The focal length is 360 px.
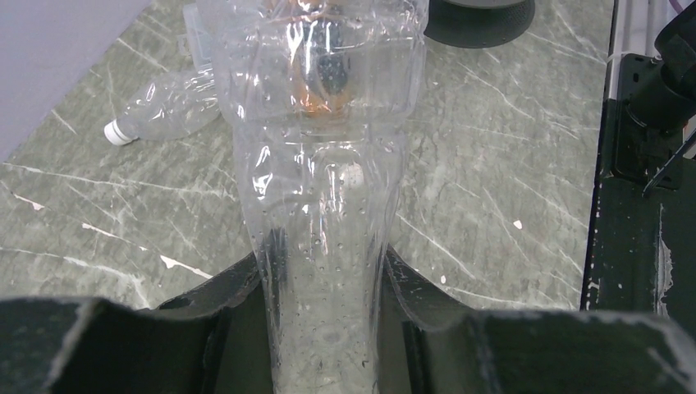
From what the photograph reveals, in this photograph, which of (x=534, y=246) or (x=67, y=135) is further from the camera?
(x=67, y=135)

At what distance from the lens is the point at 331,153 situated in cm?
15.3

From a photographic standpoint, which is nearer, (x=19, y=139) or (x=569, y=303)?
(x=569, y=303)

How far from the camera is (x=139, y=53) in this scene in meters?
0.534

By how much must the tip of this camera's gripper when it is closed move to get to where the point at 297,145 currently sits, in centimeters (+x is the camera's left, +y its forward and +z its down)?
(1.5, 0.2, -4.0)

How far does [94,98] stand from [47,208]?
170mm

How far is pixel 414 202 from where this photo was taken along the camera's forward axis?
1.335 ft

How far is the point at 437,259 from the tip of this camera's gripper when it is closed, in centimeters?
25.3

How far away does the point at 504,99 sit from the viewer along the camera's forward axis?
1.525ft

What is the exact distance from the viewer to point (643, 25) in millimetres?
512

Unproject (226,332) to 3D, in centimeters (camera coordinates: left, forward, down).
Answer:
(2.3, 6.8, 2.6)

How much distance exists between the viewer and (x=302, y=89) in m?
0.148

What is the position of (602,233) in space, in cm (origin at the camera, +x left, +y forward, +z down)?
(-27.7, 37.9, 3.7)

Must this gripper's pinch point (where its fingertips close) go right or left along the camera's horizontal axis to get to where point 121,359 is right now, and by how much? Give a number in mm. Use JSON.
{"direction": "left", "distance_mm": 21}

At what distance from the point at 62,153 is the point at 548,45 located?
0.684m

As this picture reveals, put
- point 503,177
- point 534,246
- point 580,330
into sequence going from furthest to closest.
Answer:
point 503,177 > point 534,246 > point 580,330

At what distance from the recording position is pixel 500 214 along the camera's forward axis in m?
0.395

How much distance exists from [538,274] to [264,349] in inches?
13.64

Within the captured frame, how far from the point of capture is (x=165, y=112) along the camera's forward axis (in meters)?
0.482

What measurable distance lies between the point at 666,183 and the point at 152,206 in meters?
0.594

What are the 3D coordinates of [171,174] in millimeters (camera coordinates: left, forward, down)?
(218, 438, -31)

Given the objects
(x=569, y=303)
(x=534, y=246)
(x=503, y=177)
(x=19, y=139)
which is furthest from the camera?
(x=19, y=139)

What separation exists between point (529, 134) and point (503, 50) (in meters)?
0.147

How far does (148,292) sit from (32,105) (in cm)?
32.6

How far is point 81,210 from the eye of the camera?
1.385 feet

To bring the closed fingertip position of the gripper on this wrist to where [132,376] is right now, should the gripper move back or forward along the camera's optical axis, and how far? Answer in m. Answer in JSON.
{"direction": "back", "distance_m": 0.105}
